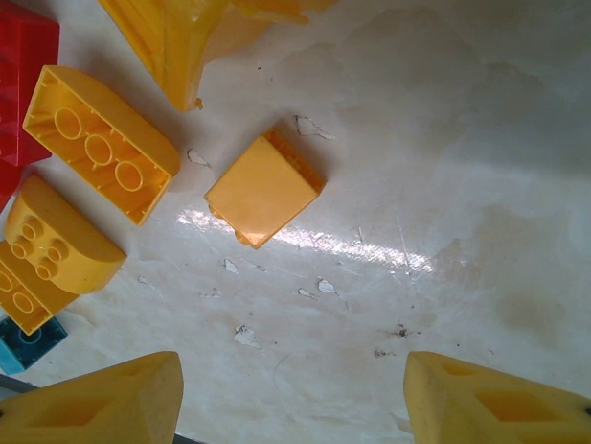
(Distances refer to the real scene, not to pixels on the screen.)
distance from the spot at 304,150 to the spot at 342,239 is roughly 4 cm
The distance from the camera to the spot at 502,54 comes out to 12 cm.
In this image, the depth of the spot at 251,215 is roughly 15 cm.
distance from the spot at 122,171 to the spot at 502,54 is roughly 15 cm
